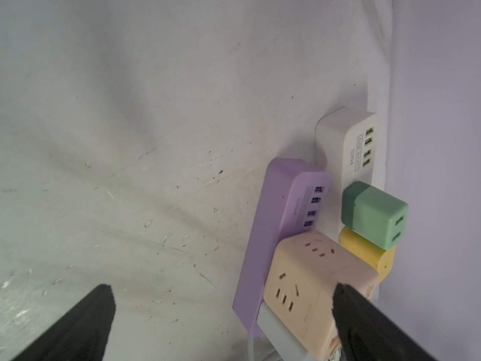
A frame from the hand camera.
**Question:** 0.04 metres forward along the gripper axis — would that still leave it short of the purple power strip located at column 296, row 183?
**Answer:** yes

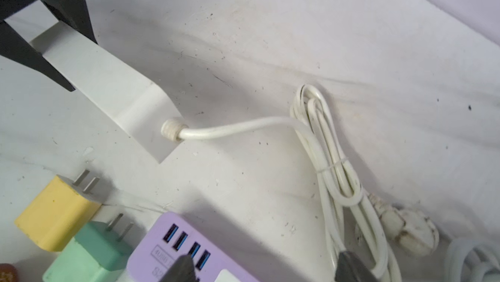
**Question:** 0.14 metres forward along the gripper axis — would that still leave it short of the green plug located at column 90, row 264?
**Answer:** no

